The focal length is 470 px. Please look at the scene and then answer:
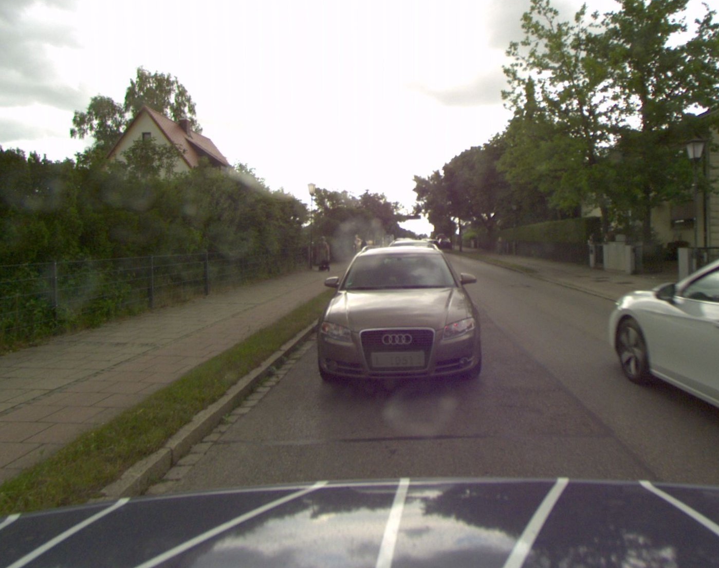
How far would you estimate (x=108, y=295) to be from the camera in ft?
28.6

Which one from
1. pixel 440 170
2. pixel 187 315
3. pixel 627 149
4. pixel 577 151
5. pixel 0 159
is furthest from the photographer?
pixel 440 170

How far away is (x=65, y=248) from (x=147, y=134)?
2447cm

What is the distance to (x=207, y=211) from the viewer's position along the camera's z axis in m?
14.0

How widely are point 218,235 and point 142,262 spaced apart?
13.0ft

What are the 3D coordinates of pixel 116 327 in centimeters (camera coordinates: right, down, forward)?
(-409, 70, 863)

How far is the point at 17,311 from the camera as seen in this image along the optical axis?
6.84m

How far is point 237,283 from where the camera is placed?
14.3 meters

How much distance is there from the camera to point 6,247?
268 inches

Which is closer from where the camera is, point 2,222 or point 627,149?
point 2,222

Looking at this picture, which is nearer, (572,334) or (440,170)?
(572,334)

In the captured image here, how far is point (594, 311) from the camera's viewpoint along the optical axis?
32.2 ft

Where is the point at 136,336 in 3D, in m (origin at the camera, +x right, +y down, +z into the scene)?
(-3.49, 0.80, 8.03)

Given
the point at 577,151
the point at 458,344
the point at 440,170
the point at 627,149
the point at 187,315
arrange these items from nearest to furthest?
the point at 458,344, the point at 187,315, the point at 577,151, the point at 627,149, the point at 440,170

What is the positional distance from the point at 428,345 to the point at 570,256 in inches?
854

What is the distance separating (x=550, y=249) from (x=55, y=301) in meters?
25.2

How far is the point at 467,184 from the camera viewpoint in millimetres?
47471

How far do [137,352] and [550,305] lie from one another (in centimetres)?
859

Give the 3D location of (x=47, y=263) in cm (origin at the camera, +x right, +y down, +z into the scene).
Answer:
(-460, -34, 754)

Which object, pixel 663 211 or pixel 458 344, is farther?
pixel 663 211

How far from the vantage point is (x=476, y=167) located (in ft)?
175

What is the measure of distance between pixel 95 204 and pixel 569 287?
42.4 feet

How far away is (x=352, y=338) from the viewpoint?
4430mm
